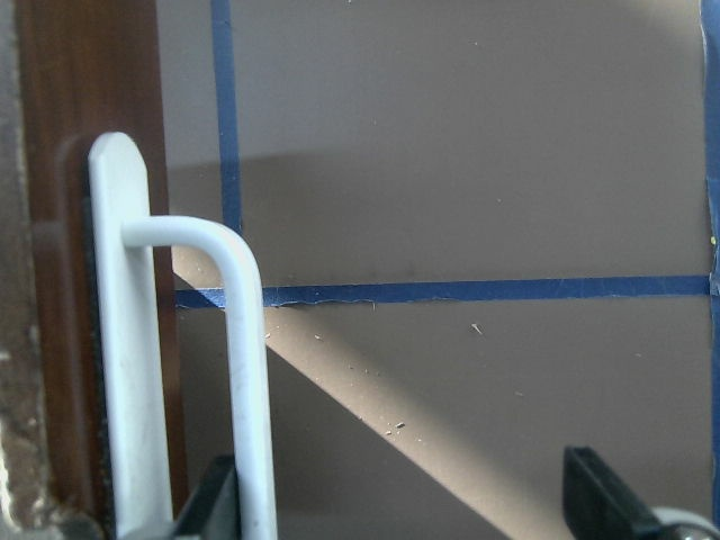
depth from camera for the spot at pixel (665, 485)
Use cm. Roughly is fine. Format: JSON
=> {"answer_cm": 25}
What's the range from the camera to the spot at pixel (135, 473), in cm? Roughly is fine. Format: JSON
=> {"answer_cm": 12}
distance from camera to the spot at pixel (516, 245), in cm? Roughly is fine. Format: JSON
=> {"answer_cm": 26}
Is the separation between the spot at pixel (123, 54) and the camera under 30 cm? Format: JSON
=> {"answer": true}
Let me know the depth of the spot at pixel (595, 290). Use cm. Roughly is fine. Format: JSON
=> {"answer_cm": 25}
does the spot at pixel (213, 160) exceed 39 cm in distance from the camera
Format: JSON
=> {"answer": false}
